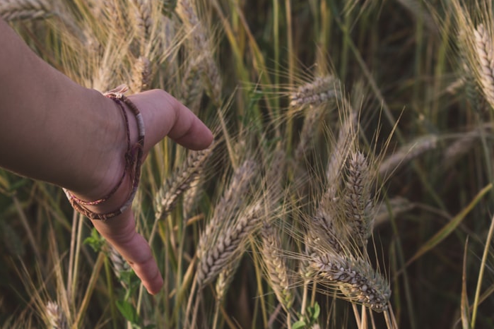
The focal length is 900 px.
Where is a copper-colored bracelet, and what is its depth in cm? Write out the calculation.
Position in the image: (129, 164)
Opposite edges: (98, 219), (138, 109)
Size in pixels = sqrt((138 - 98)^2 + (219 - 109)^2) = 117 px
Physical size: about 6.3 cm
Depth = focal length * physical size / size in pixels = 900 * 6.3 / 117 = 48.5 cm
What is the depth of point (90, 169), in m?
0.459
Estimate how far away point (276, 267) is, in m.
0.577
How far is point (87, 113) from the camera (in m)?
0.451
